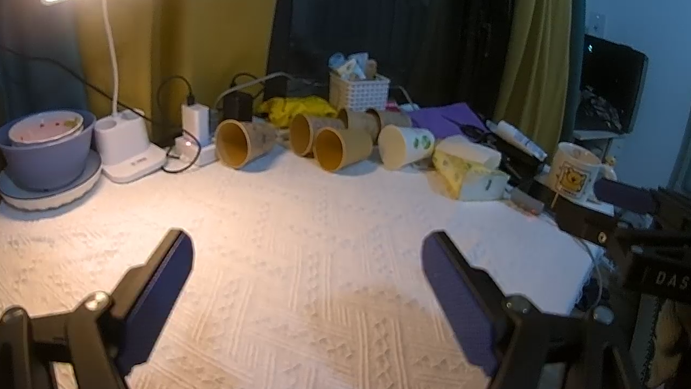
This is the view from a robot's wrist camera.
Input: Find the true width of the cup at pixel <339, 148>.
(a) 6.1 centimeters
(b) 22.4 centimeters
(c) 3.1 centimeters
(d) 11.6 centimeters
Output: (a) 6.1 centimeters
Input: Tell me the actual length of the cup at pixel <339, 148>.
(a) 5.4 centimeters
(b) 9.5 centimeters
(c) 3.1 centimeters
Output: (b) 9.5 centimeters
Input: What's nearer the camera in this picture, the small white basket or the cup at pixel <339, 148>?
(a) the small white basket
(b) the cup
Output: (b) the cup
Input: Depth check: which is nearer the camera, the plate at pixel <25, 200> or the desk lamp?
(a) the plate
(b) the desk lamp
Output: (a) the plate
